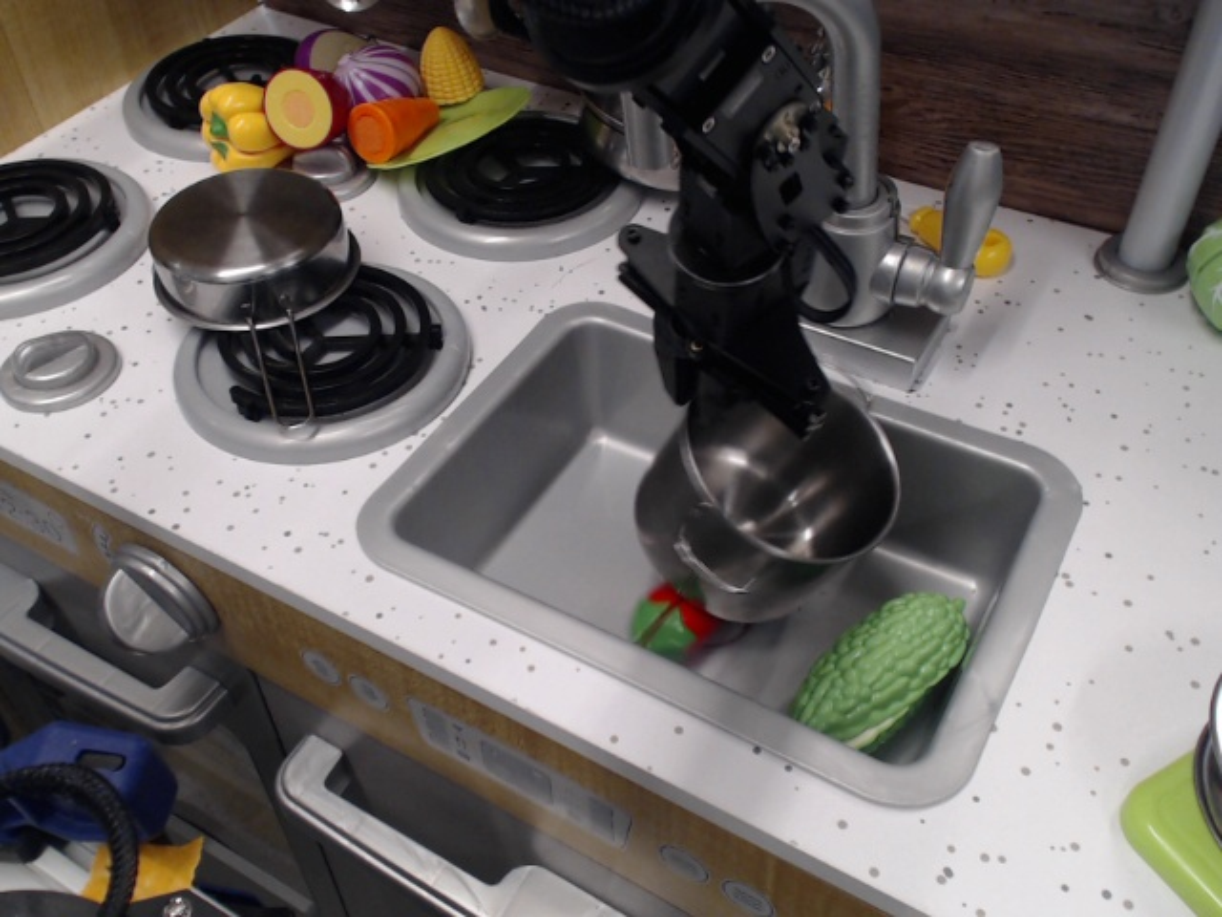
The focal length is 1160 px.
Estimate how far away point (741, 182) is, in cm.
34.7
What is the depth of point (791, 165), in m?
0.326
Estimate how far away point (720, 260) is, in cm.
37.2
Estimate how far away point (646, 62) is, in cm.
24.8
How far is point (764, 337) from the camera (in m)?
0.415
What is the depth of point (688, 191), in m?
0.362
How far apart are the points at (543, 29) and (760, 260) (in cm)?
14.1
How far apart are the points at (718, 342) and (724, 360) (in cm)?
2.2
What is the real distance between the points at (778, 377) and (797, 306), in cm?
3.1
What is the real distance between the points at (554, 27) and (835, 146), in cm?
13.0
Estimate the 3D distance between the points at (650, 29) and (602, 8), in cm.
1.8
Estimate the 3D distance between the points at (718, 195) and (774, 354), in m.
0.081
